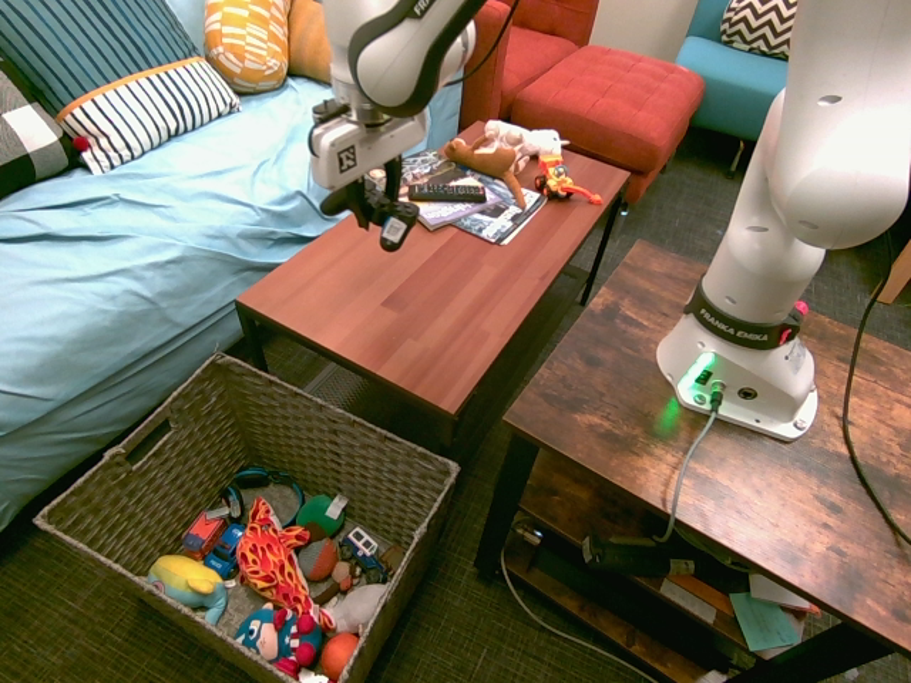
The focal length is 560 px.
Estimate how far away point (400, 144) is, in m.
0.80
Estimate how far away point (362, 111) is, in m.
0.70
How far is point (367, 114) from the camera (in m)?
0.71
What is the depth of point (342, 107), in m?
0.71
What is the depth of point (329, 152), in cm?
70.4
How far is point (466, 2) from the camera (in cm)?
51.5
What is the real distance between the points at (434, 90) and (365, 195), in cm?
25.3
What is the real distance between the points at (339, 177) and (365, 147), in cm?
5.5
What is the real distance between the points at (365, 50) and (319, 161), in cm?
18.5
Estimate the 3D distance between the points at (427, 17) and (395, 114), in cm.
10.5
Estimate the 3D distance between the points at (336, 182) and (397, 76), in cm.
20.8
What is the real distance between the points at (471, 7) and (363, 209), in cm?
35.4
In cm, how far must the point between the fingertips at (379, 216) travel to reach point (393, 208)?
2.6
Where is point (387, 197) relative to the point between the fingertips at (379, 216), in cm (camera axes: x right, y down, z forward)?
1.4, -3.0, -0.2
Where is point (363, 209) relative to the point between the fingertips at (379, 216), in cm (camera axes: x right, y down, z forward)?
-1.6, 0.2, -5.4
